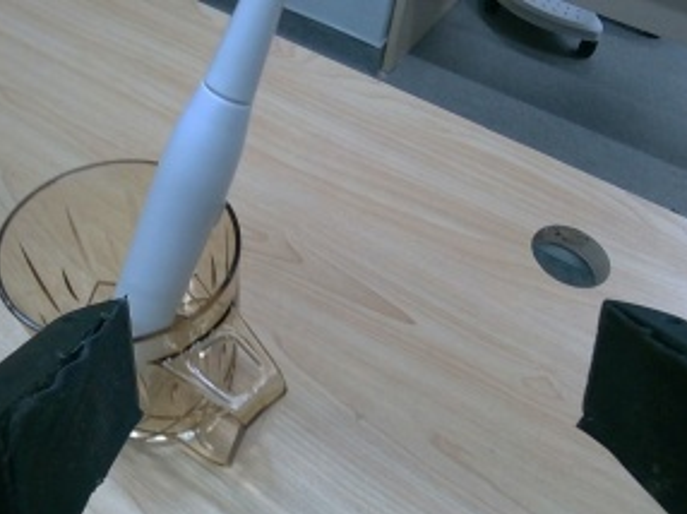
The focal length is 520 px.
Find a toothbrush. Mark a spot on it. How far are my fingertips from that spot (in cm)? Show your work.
Where the fingertips would meet: pixel (357, 318), depth ~ 11.2 cm
Toothbrush: pixel (198, 162), depth ~ 15.9 cm
Ahead = object depth - fingertip depth = 15.9 - 11.2 = 4.7 cm
Right of the fingertips ~ -4.5 cm
Down from the fingertips ~ -4.5 cm
Straight-line distance = sqrt(ahead**2 + right**2 + down**2) = sqrt(4.7**2 + (-4.5)**2 + (-4.5)**2) = 7.9 cm
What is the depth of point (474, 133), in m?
0.383
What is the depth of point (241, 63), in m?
0.146
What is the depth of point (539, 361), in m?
0.279
